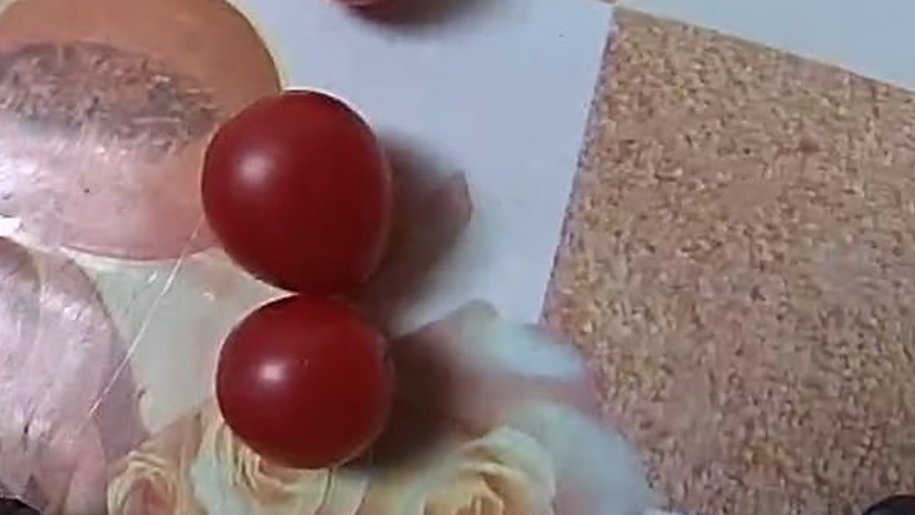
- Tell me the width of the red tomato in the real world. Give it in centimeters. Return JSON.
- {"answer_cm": 2.0}
